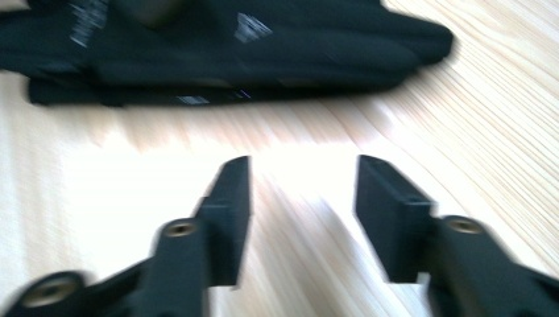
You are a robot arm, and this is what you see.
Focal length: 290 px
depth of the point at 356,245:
4.5 inches
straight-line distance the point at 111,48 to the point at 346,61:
4.4 inches
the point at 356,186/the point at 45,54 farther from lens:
the point at 45,54
